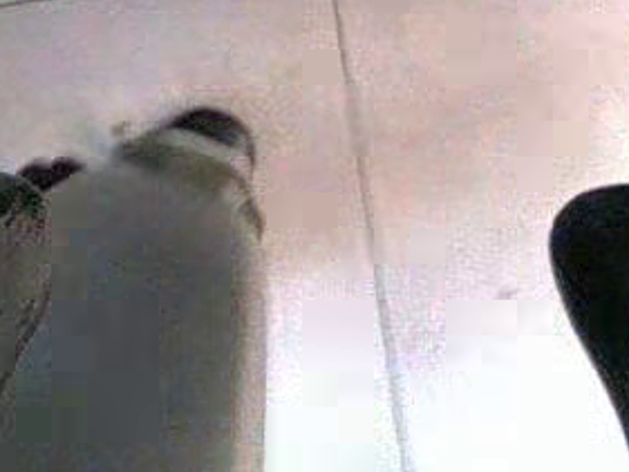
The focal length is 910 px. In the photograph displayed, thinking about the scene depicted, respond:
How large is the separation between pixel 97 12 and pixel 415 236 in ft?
0.854

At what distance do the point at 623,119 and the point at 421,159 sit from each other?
0.137m

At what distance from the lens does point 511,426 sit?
2.156 ft

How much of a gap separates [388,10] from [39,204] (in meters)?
0.526

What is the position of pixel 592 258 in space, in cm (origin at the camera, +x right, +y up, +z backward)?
(2.9, -0.2, -10.1)

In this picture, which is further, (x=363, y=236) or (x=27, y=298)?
(x=363, y=236)

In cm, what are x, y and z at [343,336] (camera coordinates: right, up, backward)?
(1.8, -6.7, -63.4)

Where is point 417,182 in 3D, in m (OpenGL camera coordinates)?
(0.068, 0.037, -0.622)

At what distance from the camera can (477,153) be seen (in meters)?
0.620

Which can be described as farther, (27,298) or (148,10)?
(148,10)

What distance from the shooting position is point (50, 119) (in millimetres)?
596

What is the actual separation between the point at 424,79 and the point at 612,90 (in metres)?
0.125

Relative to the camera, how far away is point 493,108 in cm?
61.5

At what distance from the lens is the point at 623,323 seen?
3.73 inches

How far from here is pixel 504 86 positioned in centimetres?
61.3

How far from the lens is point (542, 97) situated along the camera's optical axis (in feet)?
2.020

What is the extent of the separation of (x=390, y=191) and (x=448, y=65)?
0.092 meters

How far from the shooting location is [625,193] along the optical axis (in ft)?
0.321

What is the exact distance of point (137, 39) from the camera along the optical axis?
23.13 inches

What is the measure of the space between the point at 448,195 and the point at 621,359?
0.532m
